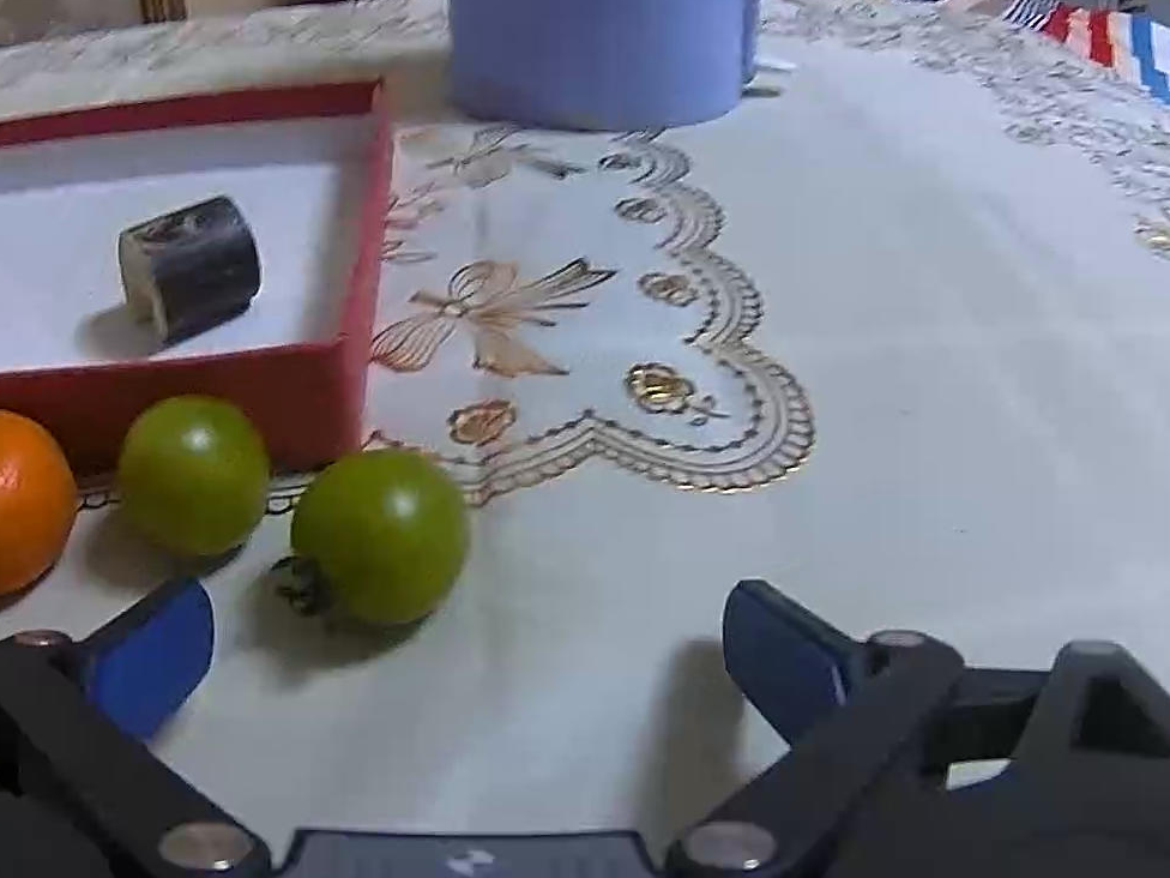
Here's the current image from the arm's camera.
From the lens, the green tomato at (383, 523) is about 0.16 m away.
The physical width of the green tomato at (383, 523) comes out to 0.03 m.
